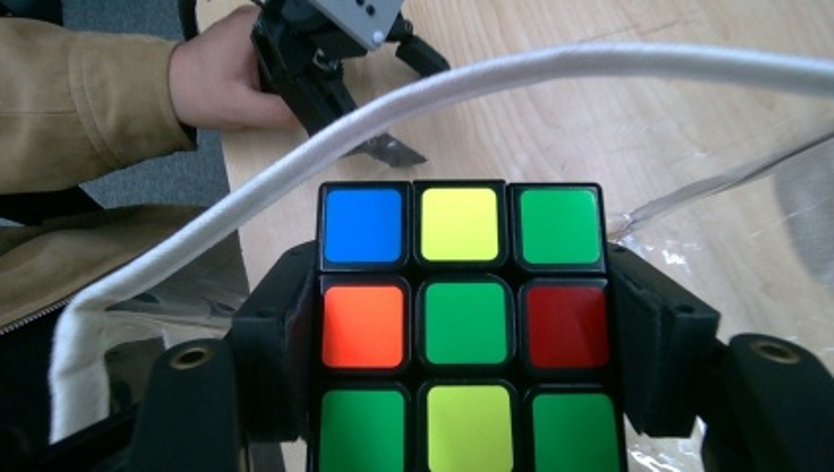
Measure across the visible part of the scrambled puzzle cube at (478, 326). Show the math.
Physical size ≈ 5.4 cm
Edges: (315, 326), (610, 326)
Apparent size = 610 − 315 = 295 px
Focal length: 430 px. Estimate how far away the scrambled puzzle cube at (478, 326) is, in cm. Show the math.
Depth = focal length × physical size ÷ apparent size = 430 × 5.4 ÷ 295 = 7.9 cm
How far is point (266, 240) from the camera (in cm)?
31.6
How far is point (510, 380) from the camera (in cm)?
7.7
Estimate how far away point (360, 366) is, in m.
0.077
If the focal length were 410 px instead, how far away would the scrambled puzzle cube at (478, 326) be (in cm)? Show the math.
Depth = focal length × physical size ÷ apparent size = 410 × 5.4 ÷ 295 = 7.5 cm
